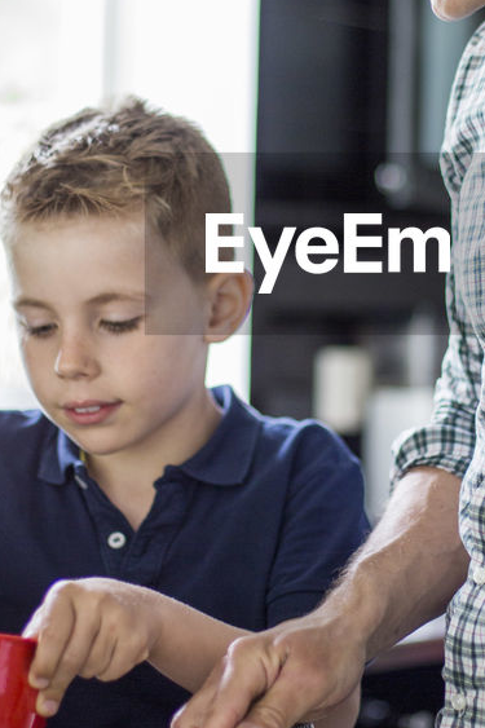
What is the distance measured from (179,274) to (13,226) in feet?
0.47

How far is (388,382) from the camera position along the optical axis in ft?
12.0

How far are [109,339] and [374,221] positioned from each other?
90.2 inches

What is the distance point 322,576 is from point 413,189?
224 cm

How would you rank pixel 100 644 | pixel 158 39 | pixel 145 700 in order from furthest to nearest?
pixel 158 39
pixel 145 700
pixel 100 644

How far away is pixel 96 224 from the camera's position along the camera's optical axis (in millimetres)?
1408

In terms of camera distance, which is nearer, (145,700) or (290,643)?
(290,643)

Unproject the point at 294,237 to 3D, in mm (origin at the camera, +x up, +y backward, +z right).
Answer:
(256, -3487, 105)

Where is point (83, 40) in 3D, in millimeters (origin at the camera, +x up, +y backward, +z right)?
(657, -3492, -324)

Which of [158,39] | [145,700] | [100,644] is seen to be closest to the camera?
[100,644]

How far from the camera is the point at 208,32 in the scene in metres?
3.38

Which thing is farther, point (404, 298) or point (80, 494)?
point (404, 298)

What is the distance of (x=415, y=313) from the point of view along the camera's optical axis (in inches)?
145

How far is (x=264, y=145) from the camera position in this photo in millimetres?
3358

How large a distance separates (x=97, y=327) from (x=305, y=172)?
6.91ft

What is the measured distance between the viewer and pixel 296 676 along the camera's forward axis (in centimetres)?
108

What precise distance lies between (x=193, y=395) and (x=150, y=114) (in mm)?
256

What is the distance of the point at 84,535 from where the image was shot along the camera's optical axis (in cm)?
142

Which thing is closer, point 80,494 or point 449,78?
point 80,494

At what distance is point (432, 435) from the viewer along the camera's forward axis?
1302 millimetres

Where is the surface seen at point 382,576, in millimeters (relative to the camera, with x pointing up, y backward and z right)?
(-146, -1200, 96)

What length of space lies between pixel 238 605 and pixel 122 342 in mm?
228

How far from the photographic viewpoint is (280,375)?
11.3 feet
